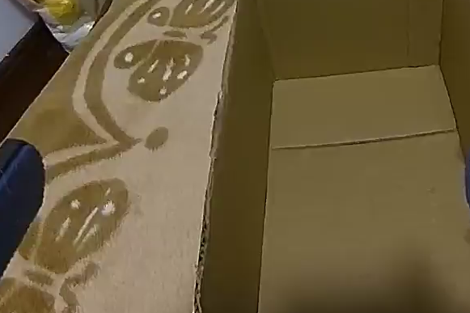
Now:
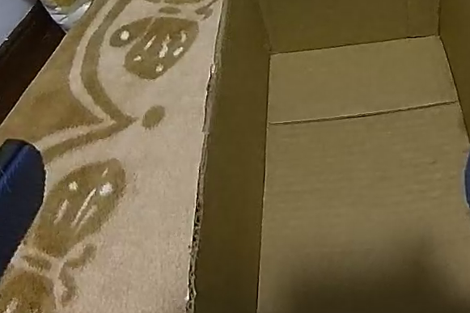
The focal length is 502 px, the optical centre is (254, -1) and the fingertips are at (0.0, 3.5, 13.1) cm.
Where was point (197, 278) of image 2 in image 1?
[203, 295]
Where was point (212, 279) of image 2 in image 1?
[215, 297]
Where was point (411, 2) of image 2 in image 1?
[413, 32]
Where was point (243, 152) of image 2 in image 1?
[247, 175]
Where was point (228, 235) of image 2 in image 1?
[232, 255]
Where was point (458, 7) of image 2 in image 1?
[458, 38]
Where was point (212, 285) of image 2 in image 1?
[215, 302]
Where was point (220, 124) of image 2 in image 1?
[225, 148]
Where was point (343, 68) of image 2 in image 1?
[345, 95]
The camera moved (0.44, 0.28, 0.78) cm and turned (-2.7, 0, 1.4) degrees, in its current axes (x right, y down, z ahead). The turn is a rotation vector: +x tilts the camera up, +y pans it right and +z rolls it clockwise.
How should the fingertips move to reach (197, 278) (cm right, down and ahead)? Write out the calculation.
Same point in image 1: (203, 295)
Lens distortion: too large to triangulate
Estimated depth ~ 16.6 cm
Right of the camera ~ -2.1 cm
Down from the camera ~ 10.5 cm
Offset = (right, down, depth) - fingertips = (-2.1, 10.5, 16.6) - (0.0, 3.5, 13.1) = (-2.1, 7.0, 3.5) cm
Is that point where the fingertips would close? no
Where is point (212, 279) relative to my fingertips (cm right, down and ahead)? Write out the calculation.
Same point in image 1: (215, 297)
Lens distortion: too large to triangulate
Estimated depth ~ 18.2 cm
Right of the camera ~ -1.7 cm
Down from the camera ~ 11.5 cm
Offset = (right, down, depth) - fingertips = (-1.7, 11.5, 18.2) - (0.0, 3.5, 13.1) = (-1.7, 8.0, 5.1) cm
Is that point where the fingertips would close? no
